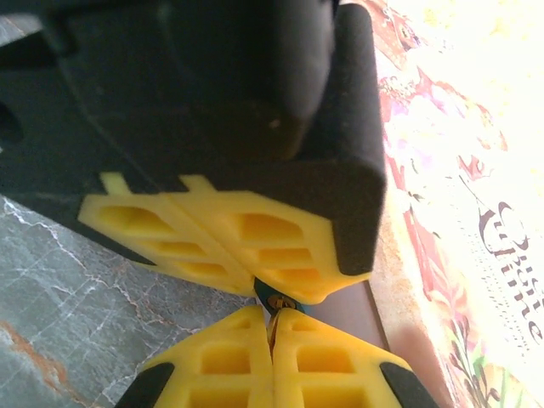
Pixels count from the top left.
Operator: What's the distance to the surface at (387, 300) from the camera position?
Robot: ~9.8 cm
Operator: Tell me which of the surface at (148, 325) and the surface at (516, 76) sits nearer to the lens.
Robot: the surface at (148, 325)
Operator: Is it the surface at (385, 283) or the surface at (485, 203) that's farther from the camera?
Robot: the surface at (485, 203)
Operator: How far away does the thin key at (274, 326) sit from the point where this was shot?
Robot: ~8.0 cm
